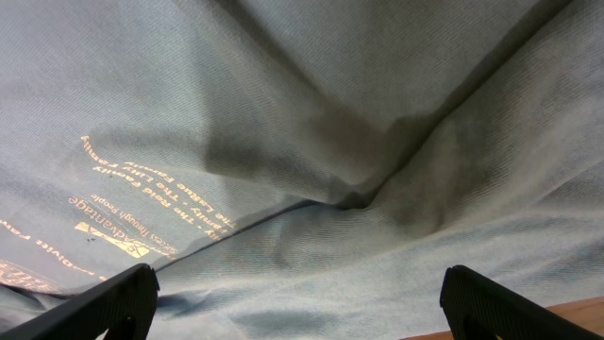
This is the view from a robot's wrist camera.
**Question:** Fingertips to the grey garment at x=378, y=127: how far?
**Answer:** I'd put it at 59 millimetres.

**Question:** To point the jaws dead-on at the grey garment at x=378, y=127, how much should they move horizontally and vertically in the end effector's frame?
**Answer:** The gripper should go 28 millimetres right and 39 millimetres up.

